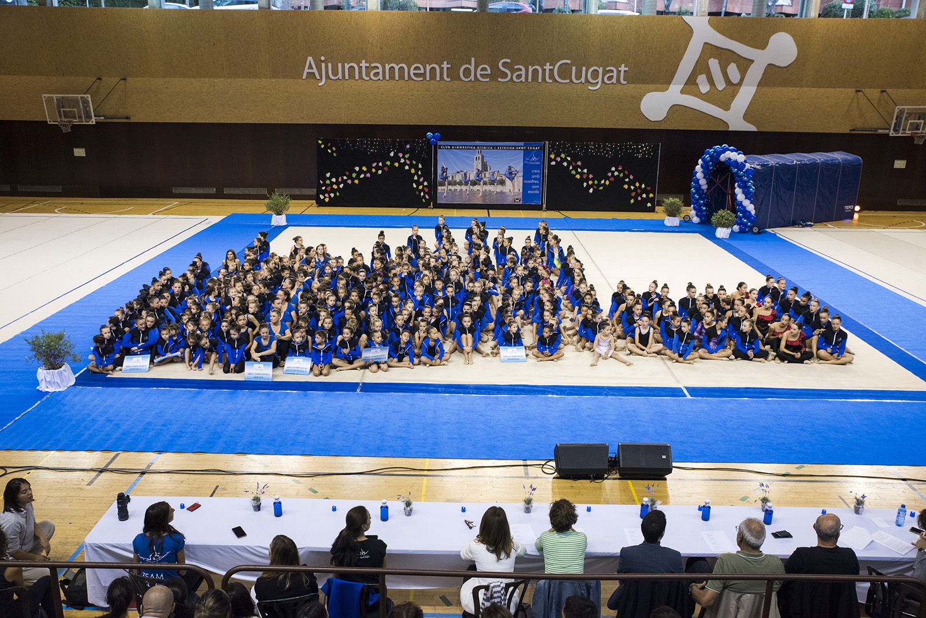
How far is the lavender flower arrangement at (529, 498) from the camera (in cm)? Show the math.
Edge pixels: (531, 484), (525, 513)
Actual span ≈ 26.4 cm
Apparent span = √((531 − 525)² + (513 − 484)²) = 30 px
Focal length ≈ 710 px
Depth = focal length × actual span / apparent span = 710 × 26.4 / 30 = 624.8 cm
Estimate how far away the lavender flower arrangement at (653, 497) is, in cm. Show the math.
Edge pixels: (652, 483), (654, 509)
Actual span ≈ 28.9 cm
Apparent span = √((654 − 652)² + (509 − 483)²) = 26 px
Depth = focal length × actual span / apparent span = 710 × 28.9 / 26 = 789.2 cm
